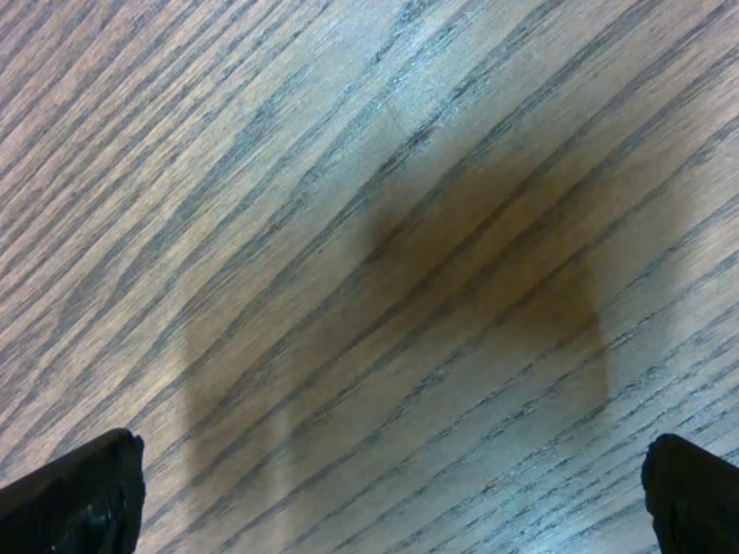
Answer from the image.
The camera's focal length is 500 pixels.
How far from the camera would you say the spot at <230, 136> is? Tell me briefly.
The depth is 11.2 cm.
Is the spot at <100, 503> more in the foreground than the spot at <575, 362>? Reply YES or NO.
YES
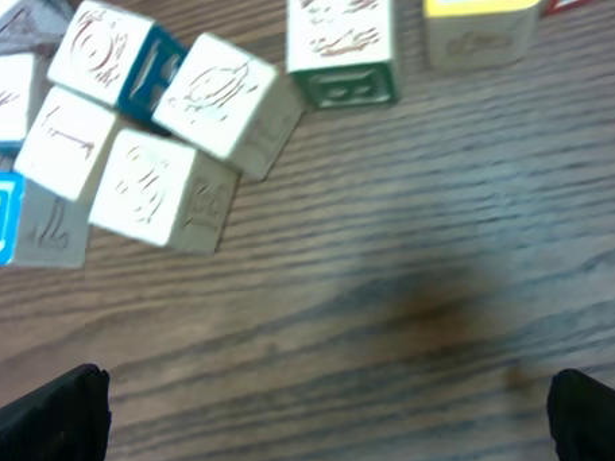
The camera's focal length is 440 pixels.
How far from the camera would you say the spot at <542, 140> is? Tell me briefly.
The depth is 13.0 cm.
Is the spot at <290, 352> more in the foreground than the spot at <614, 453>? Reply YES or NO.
NO
